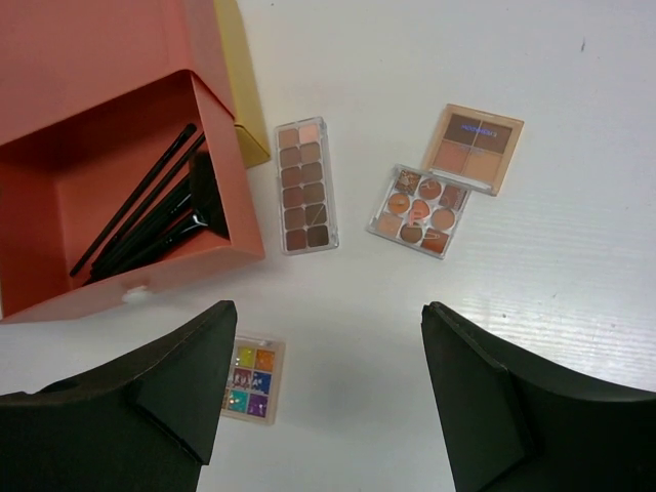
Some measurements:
From the camera, how far is the tan four-pan palette seen at (474, 149)? Roughly is fine. Answer in a sentence. The camera is 35 cm from the tan four-pan palette seen at (474, 149).
From the camera, how far is the white tabletop seen at (574, 309)? Roughly is fine. Answer in a sentence. The camera is 31 cm from the white tabletop seen at (574, 309).
From the camera, how far is the long brown eyeshadow palette seen at (304, 185)? Roughly is fine. Answer in a sentence. The camera is 38 cm from the long brown eyeshadow palette seen at (304, 185).
From the camera, how far is the small multicoloured square palette seen at (251, 378)? Roughly is fine. Answer in a sentence. The camera is 36 cm from the small multicoloured square palette seen at (251, 378).
From the camera, how far is the spot at (150, 356)? Roughly is fine. Answer in a sentence. The camera is 9 cm from the spot at (150, 356).
